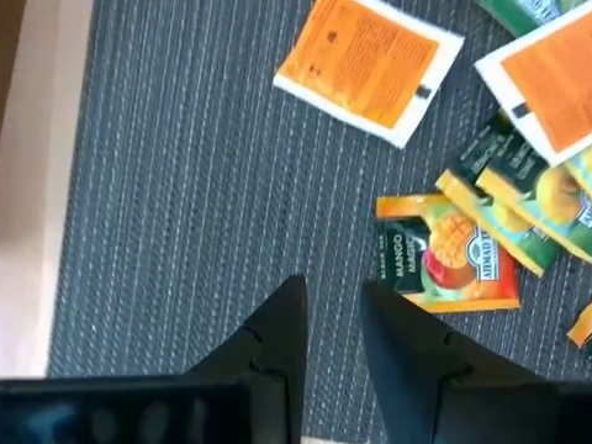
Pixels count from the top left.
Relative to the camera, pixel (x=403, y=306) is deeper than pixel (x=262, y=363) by 1.0 inches.
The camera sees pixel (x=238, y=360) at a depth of 2.5 inches.
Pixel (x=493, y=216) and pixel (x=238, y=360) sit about 7.5 inches from each other.
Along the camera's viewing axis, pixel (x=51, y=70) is 9.3 inches out.
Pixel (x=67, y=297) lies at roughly 9.5 inches from the camera.
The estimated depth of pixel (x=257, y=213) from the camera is 9.1 inches.
